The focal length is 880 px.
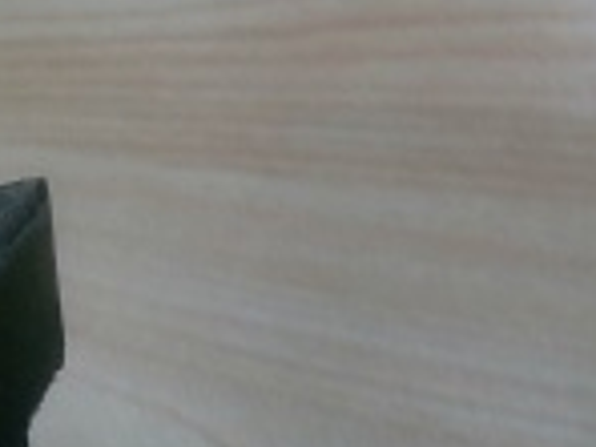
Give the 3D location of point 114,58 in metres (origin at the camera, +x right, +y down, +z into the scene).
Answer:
(-0.036, -0.033, 0.173)

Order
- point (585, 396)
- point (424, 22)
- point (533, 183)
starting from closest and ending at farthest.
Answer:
1. point (585, 396)
2. point (533, 183)
3. point (424, 22)

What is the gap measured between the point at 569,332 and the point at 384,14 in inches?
2.90

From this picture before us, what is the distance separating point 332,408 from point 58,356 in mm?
42

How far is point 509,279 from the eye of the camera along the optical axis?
13.1 centimetres

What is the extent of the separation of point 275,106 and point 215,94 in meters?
0.012

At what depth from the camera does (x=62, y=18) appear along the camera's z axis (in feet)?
0.601

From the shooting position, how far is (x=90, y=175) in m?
0.157

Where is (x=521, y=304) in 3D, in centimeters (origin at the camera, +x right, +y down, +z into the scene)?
(3.3, 1.2, 12.8)

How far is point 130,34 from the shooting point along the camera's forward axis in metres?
0.177

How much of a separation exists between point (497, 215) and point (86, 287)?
6.7 centimetres

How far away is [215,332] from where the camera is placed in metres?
0.135

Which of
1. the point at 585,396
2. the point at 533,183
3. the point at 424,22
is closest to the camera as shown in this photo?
the point at 585,396

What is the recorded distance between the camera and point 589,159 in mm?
140

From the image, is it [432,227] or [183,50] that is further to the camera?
[183,50]

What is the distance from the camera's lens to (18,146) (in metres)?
0.165

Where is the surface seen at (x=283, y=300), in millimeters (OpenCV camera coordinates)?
(-2, 12, 136)

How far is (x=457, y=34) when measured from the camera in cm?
16.0

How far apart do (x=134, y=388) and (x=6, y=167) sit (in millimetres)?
55

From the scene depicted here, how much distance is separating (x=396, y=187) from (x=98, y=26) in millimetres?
76

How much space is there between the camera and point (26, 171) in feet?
0.528

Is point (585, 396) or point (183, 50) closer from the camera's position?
point (585, 396)

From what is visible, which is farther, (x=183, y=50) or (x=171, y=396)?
(x=183, y=50)
